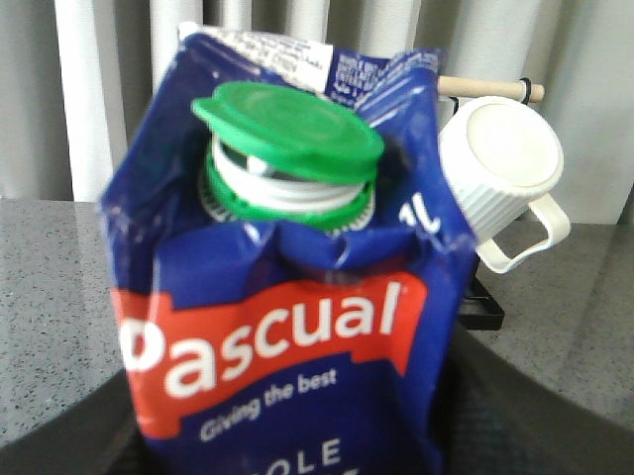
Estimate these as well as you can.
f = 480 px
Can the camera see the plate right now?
no

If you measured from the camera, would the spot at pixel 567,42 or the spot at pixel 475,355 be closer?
the spot at pixel 475,355

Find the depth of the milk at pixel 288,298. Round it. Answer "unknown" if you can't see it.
7 cm

